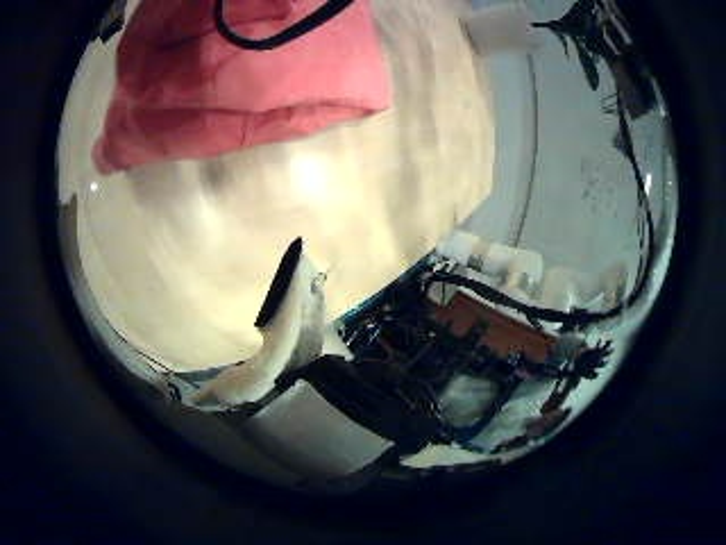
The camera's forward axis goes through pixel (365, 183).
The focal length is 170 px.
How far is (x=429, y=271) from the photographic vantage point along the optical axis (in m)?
0.494

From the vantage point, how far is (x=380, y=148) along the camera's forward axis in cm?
25.0

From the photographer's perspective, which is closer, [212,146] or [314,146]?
[212,146]

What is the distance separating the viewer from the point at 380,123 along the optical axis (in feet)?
0.793

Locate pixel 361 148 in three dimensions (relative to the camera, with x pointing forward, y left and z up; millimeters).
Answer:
(232, 5, 48)

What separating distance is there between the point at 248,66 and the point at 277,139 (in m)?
0.071

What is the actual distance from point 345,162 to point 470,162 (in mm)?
405

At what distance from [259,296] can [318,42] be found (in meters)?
0.303

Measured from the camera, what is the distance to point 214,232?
14.1 cm

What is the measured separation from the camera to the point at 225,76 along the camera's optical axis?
9.1 centimetres

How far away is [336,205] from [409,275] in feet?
1.212

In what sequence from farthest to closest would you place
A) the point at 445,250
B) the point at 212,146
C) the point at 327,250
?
the point at 445,250, the point at 327,250, the point at 212,146

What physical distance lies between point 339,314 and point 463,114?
0.530 meters

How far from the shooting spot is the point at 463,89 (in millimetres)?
370

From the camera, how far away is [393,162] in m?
0.271

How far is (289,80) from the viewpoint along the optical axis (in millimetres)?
120

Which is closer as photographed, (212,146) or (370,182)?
(212,146)

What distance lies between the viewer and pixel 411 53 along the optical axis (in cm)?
25.1

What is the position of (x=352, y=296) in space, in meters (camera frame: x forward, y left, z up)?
(0.277, 0.024, -0.205)

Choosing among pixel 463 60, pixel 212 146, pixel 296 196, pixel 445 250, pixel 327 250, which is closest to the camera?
pixel 212 146

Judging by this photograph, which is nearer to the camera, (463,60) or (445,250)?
(463,60)

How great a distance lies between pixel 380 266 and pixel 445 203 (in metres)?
0.225

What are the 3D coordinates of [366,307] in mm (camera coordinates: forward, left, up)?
(382, -2, -319)
